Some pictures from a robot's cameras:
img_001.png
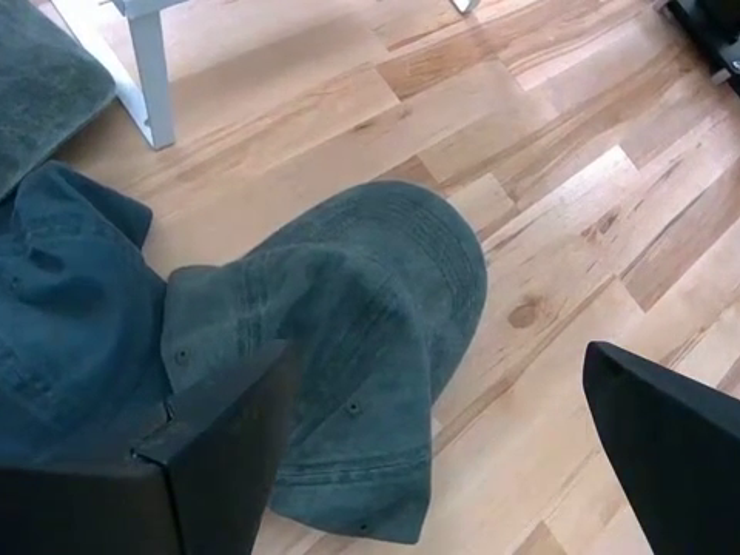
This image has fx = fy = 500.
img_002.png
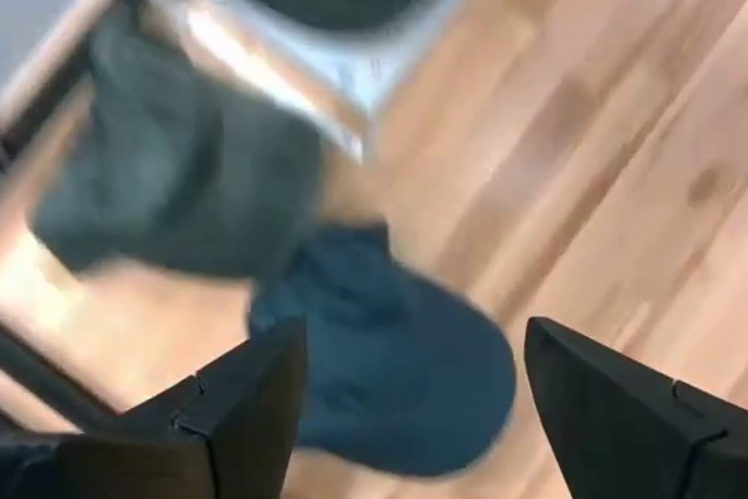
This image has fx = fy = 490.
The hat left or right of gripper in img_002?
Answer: left
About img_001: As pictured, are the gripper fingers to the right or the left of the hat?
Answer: right
